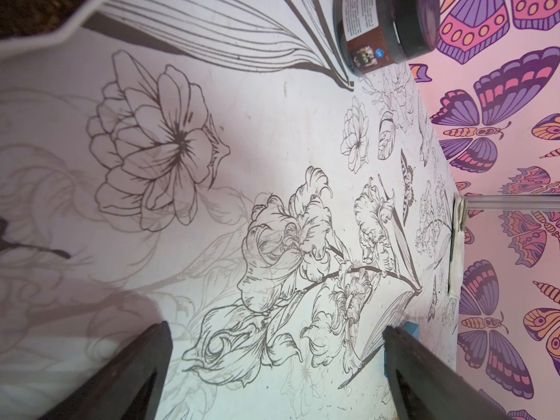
Operator: The point at x=58, y=295 is how far from the camera (cm)? Reply in plain English.
Robot: The range from the camera to the point at x=58, y=295 is 7.4 centimetres.
Operator: The point at x=464, y=93 and the point at x=424, y=109: distance (cm)? Reply in plain English.
Robot: Straight-line distance, the point at x=464, y=93 to the point at x=424, y=109: 7.1 centimetres.
Operator: Range to the point at x=340, y=191 (cm)? Reply in plain English.
Robot: The point at x=340, y=191 is at a depth of 19.7 centimetres.
Operator: Tell me the distance from the viewpoint to the point at x=322, y=280. I need it in cm. Reply in plain English.
Robot: The picture puts the point at x=322, y=280 at a depth of 17.9 centimetres.
Operator: Find the distance between the point at x=200, y=104 and the point at x=340, y=191. I need it in cm. Reply in plain English.
Robot: The straight-line distance between the point at x=200, y=104 and the point at x=340, y=191 is 13.0 centimetres.
Operator: In this picture, how far from the camera is the point at x=424, y=109 (cm)? Reply in plain English.
Robot: The camera sees the point at x=424, y=109 at a depth of 39.4 centimetres.
